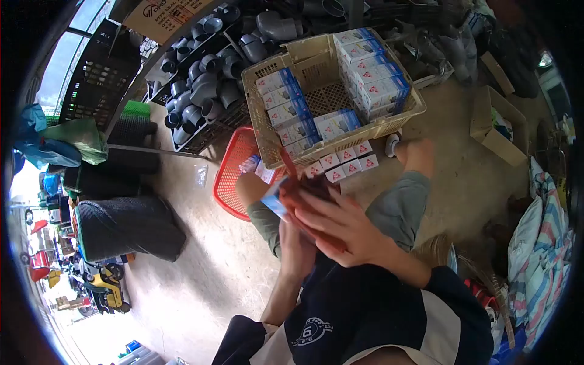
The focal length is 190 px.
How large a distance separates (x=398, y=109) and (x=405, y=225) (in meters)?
0.35

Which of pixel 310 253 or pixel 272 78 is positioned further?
pixel 272 78

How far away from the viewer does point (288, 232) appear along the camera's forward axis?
28.6 cm

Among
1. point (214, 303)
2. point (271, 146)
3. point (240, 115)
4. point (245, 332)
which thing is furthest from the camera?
point (214, 303)

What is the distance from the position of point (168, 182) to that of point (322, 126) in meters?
1.38

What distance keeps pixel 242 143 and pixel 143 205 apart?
3.321 feet

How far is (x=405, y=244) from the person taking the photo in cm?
45.0

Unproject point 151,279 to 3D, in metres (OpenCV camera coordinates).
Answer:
(-1.687, 1.094, 1.484)

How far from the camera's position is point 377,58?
419 millimetres

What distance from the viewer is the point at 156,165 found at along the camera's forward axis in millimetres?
1326

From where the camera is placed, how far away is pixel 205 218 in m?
1.24

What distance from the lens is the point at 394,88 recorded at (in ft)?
1.31

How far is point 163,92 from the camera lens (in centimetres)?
89.0

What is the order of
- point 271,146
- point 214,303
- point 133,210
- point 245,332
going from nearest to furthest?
point 245,332 < point 271,146 < point 133,210 < point 214,303

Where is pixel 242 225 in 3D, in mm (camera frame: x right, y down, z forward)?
(-341, 252, 1158)

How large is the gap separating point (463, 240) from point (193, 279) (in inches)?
82.79

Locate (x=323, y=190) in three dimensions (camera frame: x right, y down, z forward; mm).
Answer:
(38, 6, 257)

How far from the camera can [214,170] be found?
1.24m

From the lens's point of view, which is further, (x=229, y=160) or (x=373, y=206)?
(x=229, y=160)

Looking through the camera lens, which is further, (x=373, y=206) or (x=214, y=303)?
(x=214, y=303)

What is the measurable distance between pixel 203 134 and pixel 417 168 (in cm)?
104.2

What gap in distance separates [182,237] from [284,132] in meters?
1.28

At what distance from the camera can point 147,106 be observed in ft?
4.60
